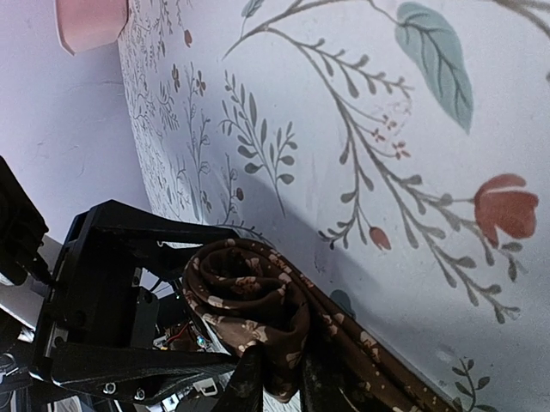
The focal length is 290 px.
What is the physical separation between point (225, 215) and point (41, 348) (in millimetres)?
121

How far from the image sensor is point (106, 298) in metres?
0.137

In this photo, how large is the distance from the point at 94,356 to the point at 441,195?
0.424 ft

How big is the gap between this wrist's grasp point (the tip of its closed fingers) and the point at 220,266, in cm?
4.0

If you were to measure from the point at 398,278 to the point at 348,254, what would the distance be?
0.017 meters

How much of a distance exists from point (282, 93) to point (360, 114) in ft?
0.092

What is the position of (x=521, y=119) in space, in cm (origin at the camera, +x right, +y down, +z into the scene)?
(3.5, -1.2, 3.0)

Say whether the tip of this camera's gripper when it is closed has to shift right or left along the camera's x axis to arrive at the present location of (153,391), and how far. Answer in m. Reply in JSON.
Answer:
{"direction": "left", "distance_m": 0.064}

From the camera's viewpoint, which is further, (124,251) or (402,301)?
(124,251)

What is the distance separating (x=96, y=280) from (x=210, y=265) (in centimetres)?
7.4

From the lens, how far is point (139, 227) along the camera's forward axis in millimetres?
134

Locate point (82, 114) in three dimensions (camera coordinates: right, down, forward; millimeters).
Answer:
(-392, -180, 484)

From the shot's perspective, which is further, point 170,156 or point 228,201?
point 170,156

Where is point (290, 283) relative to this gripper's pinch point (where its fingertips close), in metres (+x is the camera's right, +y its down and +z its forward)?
(0.003, -0.025, 0.003)

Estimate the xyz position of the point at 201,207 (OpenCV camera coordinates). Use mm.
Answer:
(-51, 2, 195)

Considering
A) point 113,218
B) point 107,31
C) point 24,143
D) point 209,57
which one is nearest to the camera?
point 209,57

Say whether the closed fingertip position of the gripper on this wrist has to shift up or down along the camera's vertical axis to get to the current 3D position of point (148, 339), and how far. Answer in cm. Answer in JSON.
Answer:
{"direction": "down", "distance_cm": 2.8}

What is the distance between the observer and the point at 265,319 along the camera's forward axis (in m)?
0.087

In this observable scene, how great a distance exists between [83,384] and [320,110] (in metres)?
0.136

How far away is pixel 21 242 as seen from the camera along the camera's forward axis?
0.325 feet

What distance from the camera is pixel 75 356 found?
90 millimetres

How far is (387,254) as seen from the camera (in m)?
0.063

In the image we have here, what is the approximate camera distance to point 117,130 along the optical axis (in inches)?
21.29

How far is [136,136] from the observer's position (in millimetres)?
458

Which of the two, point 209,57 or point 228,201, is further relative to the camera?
point 228,201

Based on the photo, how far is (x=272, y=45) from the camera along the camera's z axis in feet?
0.240

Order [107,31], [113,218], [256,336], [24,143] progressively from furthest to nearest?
[24,143], [107,31], [113,218], [256,336]
